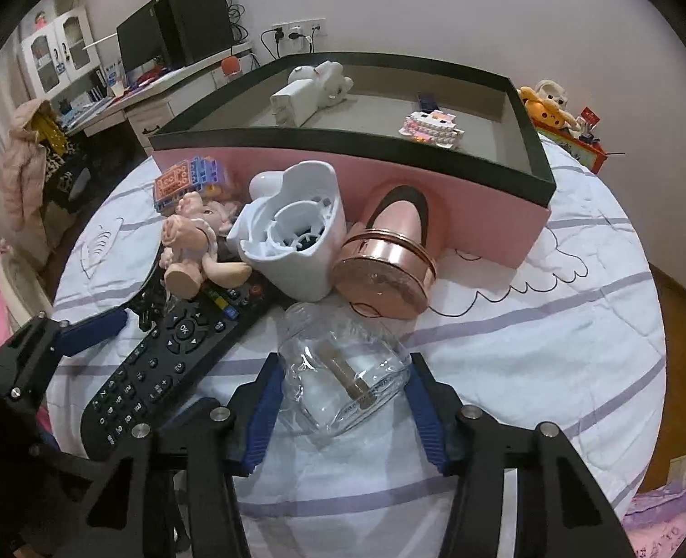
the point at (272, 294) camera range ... 13.7 centimetres
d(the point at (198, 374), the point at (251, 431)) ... 6.0 centimetres
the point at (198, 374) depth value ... 11.5 centimetres
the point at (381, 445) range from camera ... 9.7 centimetres
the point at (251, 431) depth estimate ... 7.1 centimetres
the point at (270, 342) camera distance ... 12.7 centimetres
